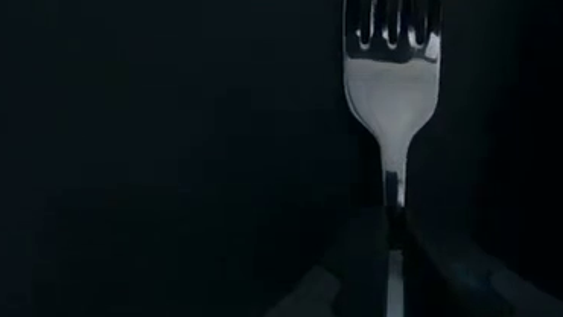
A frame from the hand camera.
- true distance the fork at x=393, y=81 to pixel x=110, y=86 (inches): 2.4
